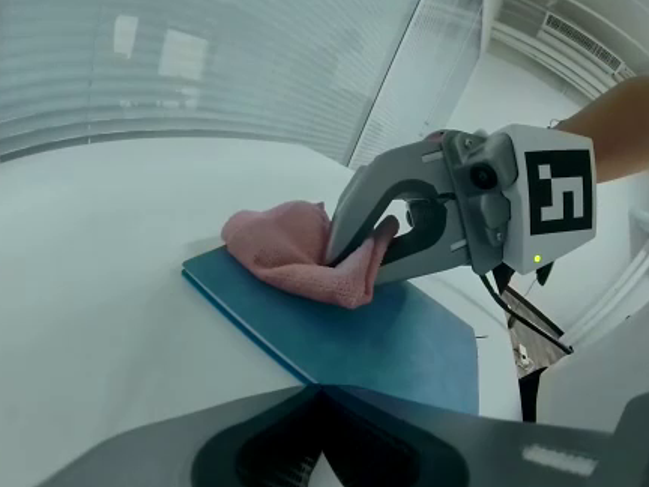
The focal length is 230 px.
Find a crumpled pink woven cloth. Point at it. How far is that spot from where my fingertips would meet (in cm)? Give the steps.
Where the fingertips would meet: at (331, 380), depth: about 11.0 cm
Crumpled pink woven cloth: at (284, 244), depth: about 14.7 cm
Ahead = object depth - fingertip depth = 14.7 - 11.0 = 3.7 cm
Right of the fingertips: about -2.8 cm
Down from the fingertips: about -7.4 cm
Total distance = sqrt(ahead^2 + right^2 + down^2) = sqrt(3.7^2 + (-2.8)^2 + (-7.4)^2) = 8.7 cm
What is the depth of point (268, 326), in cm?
12.7
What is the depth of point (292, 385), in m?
0.113
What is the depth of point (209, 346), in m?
0.112
